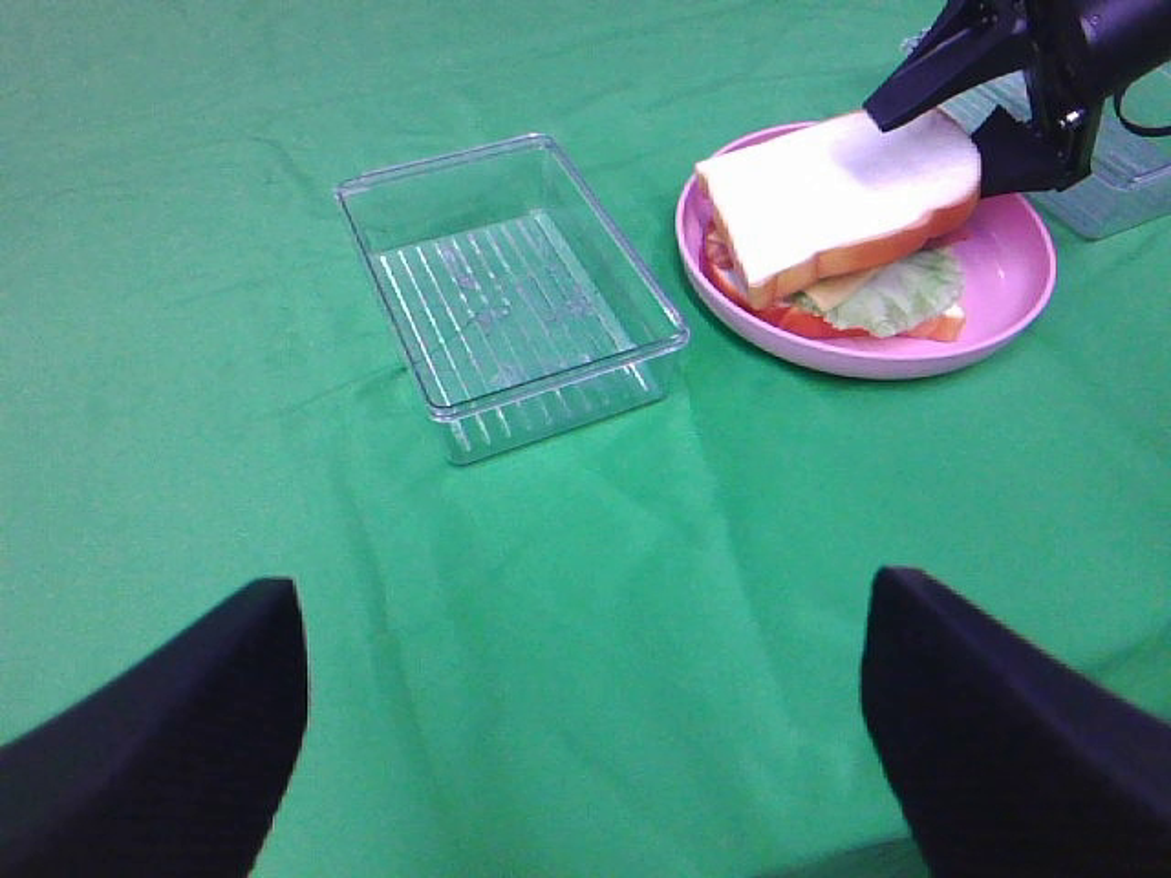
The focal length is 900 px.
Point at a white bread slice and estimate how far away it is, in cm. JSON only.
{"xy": [838, 196], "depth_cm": 48.5}
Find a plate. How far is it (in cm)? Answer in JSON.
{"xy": [1007, 255], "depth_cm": 53.1}
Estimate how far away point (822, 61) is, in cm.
69.9
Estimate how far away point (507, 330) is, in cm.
50.6
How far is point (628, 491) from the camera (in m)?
0.435
